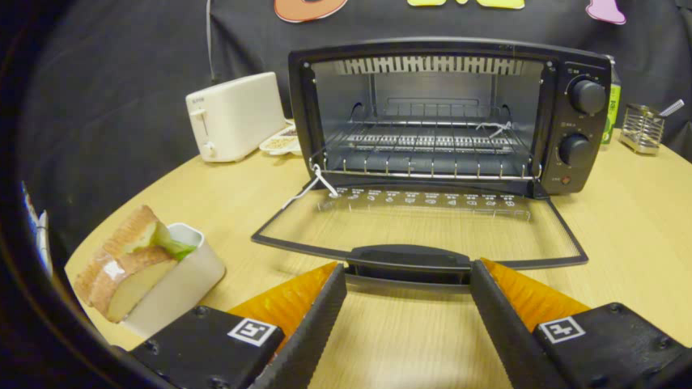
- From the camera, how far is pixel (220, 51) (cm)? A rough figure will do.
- 77 centimetres.
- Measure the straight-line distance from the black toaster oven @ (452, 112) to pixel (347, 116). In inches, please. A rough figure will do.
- 8 inches.
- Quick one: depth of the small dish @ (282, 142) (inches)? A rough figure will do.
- 21 inches.
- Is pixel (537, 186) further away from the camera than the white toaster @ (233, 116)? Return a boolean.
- False
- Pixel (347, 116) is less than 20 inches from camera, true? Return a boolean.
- True
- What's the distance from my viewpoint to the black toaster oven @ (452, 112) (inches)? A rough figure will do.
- 17 inches.
